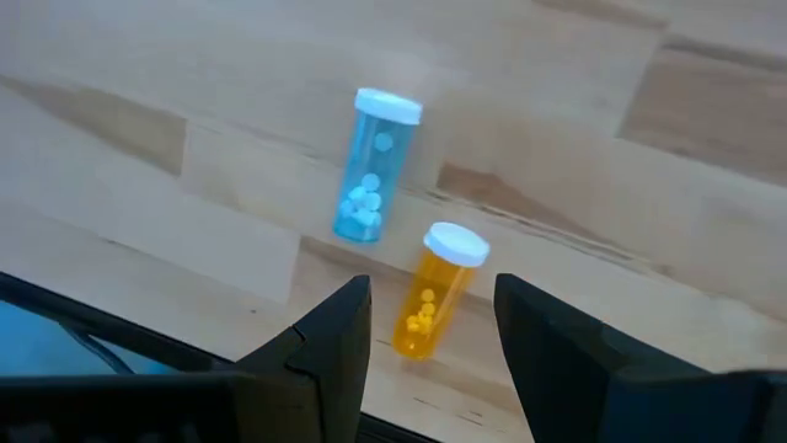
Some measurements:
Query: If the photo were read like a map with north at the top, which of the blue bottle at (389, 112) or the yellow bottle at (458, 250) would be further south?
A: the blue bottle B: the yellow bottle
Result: B
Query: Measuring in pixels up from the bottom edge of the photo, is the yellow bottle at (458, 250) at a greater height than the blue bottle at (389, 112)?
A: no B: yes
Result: A
